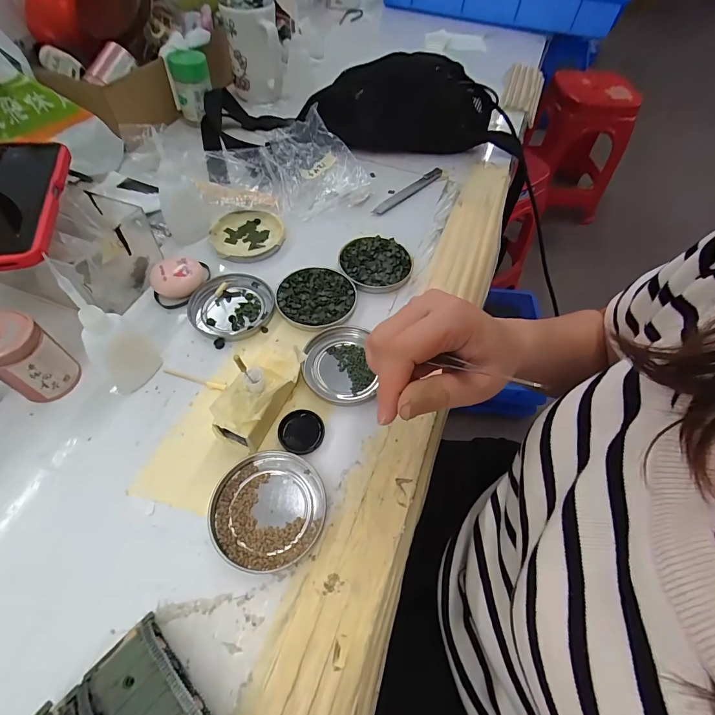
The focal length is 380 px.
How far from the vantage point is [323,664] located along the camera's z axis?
0.735 feet

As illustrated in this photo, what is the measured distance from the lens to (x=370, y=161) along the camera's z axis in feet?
1.736

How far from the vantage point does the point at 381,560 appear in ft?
0.849

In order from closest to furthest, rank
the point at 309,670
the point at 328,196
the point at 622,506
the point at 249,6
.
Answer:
1. the point at 622,506
2. the point at 309,670
3. the point at 328,196
4. the point at 249,6

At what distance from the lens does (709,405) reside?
17.3cm

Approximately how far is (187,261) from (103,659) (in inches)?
12.36

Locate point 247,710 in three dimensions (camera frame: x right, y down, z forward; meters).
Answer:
(-0.062, 0.198, 0.212)

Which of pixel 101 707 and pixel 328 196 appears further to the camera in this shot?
pixel 328 196

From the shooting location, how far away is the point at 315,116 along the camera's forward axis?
47.0cm

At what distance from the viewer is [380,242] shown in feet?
1.367

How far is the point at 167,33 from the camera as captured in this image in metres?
0.512

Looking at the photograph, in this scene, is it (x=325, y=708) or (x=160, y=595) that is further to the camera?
(x=160, y=595)

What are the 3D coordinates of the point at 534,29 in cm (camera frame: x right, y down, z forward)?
(42.2, -78.3, 90.1)

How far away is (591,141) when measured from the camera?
1.566 metres

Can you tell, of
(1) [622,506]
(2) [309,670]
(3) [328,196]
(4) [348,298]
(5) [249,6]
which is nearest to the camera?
(1) [622,506]

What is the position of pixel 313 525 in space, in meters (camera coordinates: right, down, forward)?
(-0.031, 0.119, 0.268)

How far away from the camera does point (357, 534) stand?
0.267 meters

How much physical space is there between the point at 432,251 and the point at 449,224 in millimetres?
51

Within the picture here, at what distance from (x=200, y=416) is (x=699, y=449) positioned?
315 mm

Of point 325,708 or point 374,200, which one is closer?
point 325,708

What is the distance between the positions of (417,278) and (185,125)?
17.36 inches

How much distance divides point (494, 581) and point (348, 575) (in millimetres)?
134

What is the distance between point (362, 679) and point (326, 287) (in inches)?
12.18
